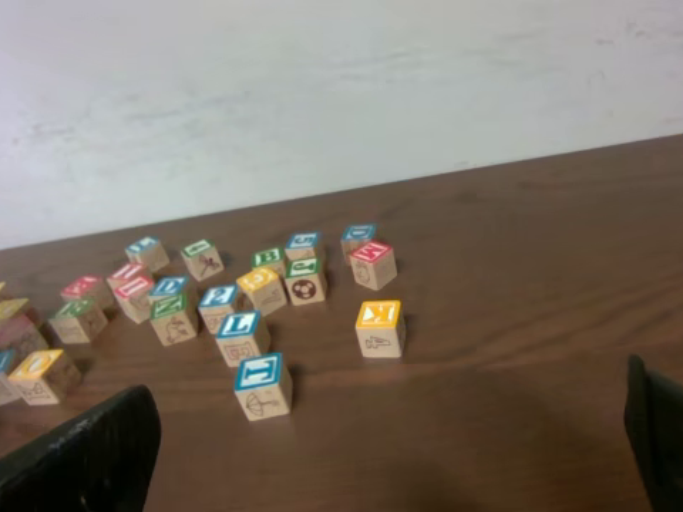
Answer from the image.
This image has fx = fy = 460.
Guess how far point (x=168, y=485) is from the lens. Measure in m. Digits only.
0.293
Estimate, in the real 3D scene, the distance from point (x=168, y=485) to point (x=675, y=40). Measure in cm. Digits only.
68.8
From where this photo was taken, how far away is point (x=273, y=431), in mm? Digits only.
309
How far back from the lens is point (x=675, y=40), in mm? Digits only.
520
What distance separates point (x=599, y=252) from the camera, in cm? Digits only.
39.1
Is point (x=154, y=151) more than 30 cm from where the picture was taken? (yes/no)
Yes
